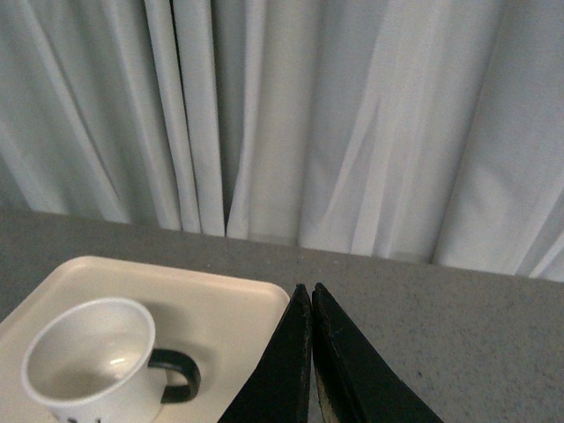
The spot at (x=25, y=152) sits 514 millimeters from the camera.
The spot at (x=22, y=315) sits 407 millimeters from the camera.
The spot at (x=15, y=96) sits 475 millimeters from the camera.
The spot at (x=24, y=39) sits 407 millimeters from the camera.
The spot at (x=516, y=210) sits 394 millimeters from the camera.
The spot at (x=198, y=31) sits 359 millimeters from the camera.
